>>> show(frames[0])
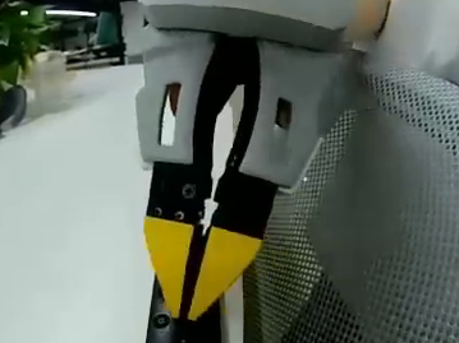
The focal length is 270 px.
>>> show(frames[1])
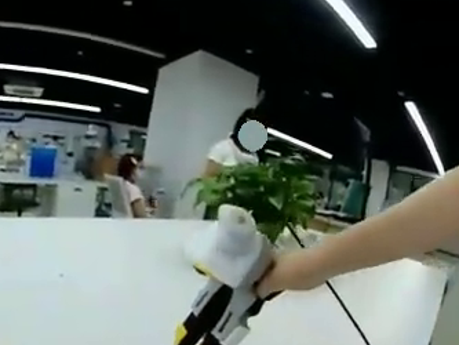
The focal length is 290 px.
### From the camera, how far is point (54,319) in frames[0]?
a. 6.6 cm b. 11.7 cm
b

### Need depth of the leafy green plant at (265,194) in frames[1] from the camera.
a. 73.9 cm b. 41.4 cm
a

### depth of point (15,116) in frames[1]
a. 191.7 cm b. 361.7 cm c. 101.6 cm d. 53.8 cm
b

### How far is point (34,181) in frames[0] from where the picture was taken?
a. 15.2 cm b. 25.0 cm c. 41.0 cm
b

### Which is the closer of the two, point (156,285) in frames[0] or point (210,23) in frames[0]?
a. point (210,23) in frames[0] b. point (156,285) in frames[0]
a

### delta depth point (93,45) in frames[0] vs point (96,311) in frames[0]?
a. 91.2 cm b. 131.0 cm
b

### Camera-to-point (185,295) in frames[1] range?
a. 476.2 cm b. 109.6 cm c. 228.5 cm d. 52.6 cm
d

